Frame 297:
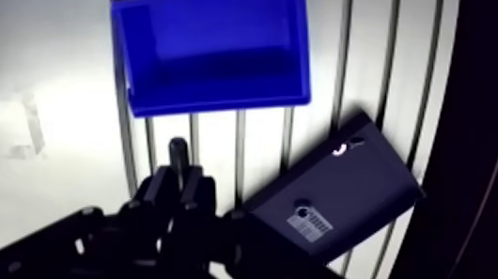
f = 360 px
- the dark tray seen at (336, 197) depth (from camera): 16 inches
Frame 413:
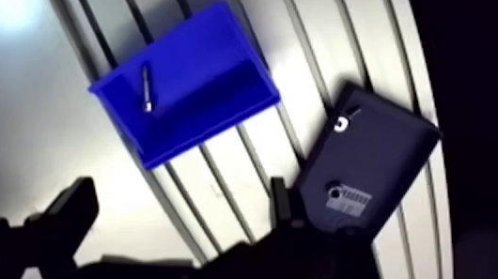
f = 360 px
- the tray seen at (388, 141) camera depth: 16 inches
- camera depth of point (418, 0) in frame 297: 12 inches
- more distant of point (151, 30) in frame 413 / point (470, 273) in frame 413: Point (470, 273) in frame 413
